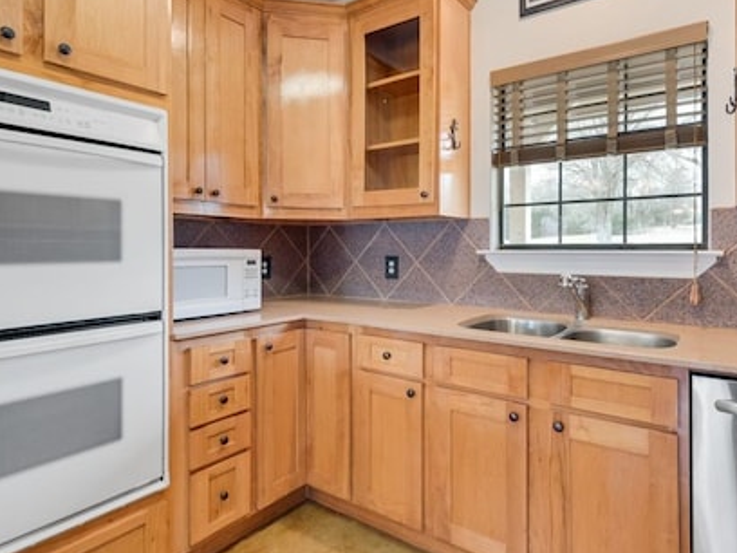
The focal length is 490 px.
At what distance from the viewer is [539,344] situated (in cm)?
159

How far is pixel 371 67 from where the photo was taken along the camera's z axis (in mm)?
2439

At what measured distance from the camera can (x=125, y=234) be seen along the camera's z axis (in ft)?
5.28

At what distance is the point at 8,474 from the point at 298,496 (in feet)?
4.38

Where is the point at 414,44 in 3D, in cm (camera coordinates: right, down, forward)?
(23, -114, 230)

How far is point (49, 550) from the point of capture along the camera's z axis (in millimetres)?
1504

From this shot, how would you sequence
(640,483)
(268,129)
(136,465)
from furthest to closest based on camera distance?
(268,129) → (136,465) → (640,483)

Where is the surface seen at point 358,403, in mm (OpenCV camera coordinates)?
(-33, 547, 2149)

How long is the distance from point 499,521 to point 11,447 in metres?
1.52

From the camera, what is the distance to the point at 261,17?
7.82ft

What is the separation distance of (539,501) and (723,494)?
0.55m

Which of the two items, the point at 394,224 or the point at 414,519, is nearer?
the point at 414,519

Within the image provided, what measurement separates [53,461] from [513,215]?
2.00m

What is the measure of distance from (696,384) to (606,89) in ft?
4.24

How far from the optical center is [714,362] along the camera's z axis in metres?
1.27

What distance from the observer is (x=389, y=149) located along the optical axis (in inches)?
95.8

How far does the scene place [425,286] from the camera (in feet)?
8.47

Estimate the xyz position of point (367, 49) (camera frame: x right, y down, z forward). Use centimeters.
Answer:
(0, -116, 242)

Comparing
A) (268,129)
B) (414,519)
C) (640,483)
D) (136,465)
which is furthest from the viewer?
(268,129)

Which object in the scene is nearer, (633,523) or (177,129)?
(633,523)

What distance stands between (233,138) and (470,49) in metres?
1.24

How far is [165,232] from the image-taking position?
1.72 m

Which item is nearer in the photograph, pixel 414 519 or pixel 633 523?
pixel 633 523
